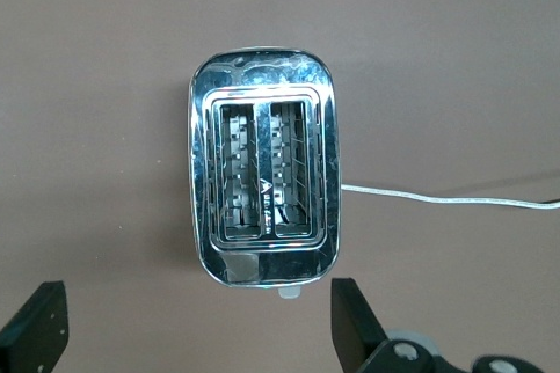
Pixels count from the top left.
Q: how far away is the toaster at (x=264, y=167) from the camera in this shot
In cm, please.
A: I'd estimate 45.9 cm.
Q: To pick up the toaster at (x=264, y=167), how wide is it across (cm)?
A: About 15.2 cm.
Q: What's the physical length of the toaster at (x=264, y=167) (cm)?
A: Probably 24.4 cm.
